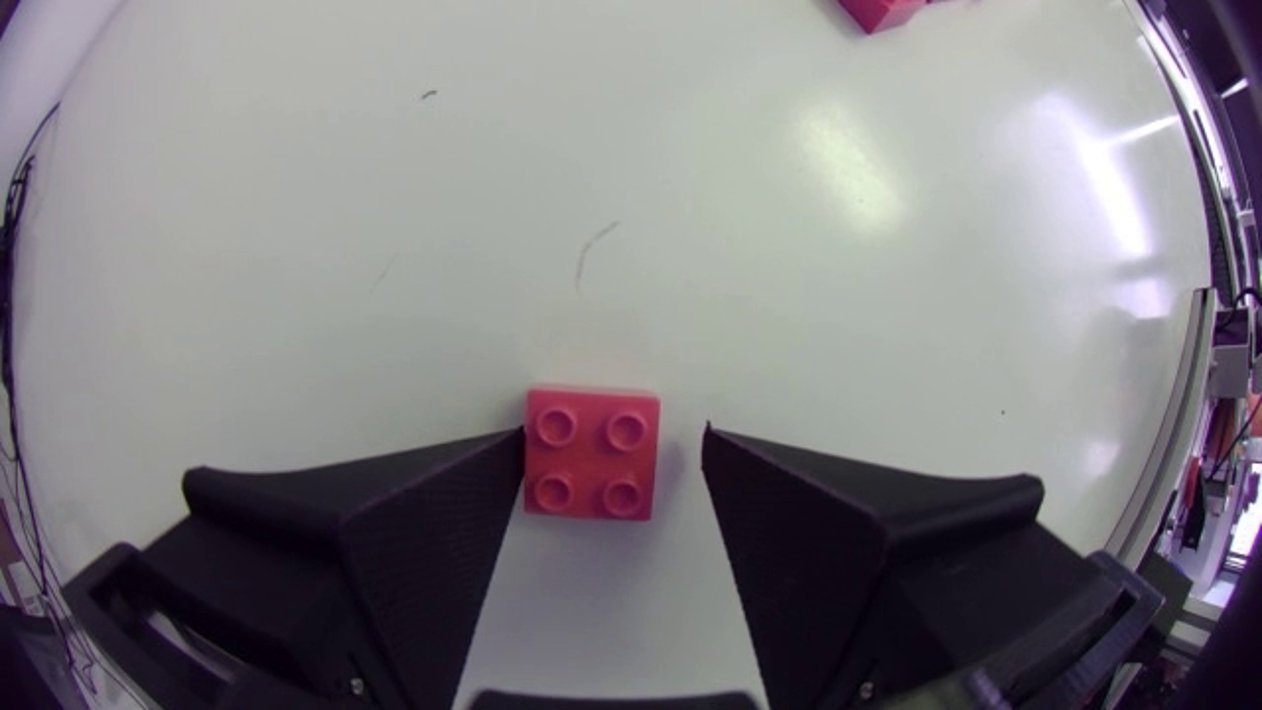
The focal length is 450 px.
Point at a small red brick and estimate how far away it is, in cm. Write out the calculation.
Location: (594, 454)
Endpoints: (524, 450), (656, 457)
Apparent size = sqrt((656 - 524)**2 + (457 - 450)**2) = 132 px
Physical size ~ 3.3 cm
Distance from the camera = focal length * physical size / apparent size = 450 * 3.3 / 132 = 11.2 cm
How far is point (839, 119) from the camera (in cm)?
12.7
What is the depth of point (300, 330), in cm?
12.2
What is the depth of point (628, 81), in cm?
12.7
